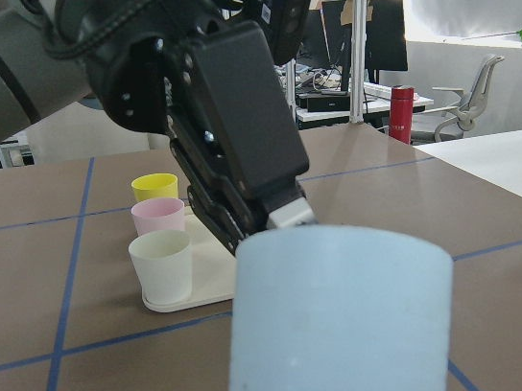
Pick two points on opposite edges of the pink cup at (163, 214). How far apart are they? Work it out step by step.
True size ~ 7.0 cm
Endpoints: (133, 218), (184, 212)
Size in the image = sqrt((184 - 133)**2 + (218 - 212)**2) = 51 px
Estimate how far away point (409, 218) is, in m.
0.781
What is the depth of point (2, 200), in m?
0.934
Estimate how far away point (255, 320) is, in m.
0.118
